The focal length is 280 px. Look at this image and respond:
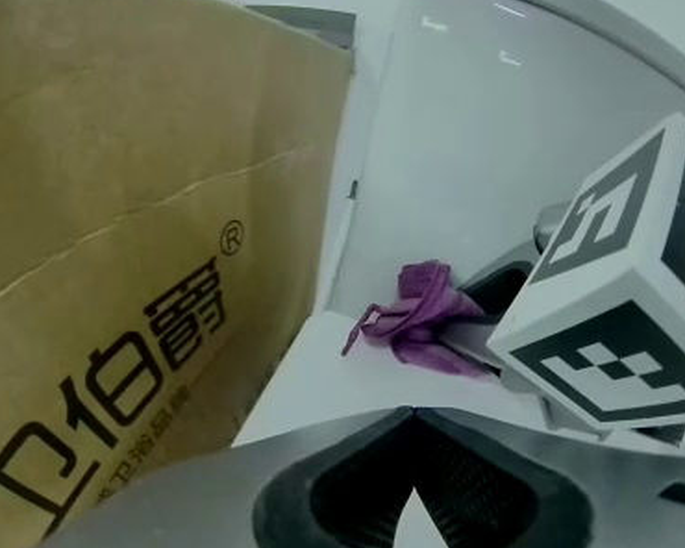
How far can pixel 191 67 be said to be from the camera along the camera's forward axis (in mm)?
149

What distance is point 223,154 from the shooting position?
217mm

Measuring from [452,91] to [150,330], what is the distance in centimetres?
27.9

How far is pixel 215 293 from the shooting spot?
271mm

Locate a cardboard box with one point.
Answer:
[39,260]

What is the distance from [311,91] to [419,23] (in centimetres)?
17.1

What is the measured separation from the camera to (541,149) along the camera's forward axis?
151 millimetres

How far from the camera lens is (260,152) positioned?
0.26 meters

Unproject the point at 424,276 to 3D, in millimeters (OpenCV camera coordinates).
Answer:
(62, 2, 205)

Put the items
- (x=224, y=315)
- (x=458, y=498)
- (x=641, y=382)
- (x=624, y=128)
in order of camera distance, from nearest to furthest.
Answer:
1. (x=641, y=382)
2. (x=458, y=498)
3. (x=624, y=128)
4. (x=224, y=315)

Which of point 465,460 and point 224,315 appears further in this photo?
point 224,315

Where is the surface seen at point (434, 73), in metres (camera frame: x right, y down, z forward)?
(0.056, -0.138, 0.158)

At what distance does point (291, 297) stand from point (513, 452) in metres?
0.42

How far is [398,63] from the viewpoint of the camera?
0.17m

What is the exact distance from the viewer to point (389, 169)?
206 mm

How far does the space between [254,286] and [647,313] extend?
0.34 m

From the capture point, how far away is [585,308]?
50 mm

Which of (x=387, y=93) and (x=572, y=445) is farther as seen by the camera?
(x=387, y=93)
